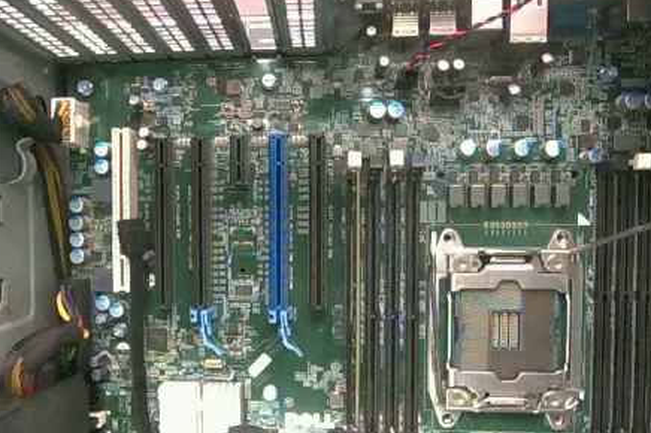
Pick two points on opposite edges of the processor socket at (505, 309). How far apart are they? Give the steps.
Physical size ~ 8.3 cm
Edge pixels: (505, 248), (505, 411)
Size in pixels = 411 - 248 = 163 px
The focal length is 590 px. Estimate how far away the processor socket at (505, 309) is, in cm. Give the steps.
Distance = focal length * physical size / size in pixels = 590 * 8.3 / 163 = 30.0 cm
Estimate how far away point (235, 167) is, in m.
0.30
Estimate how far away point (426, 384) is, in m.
0.30
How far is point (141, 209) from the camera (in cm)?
31.8
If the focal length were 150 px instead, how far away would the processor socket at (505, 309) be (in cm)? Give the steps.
Distance = focal length * physical size / size in pixels = 150 * 8.3 / 163 = 7.6 cm
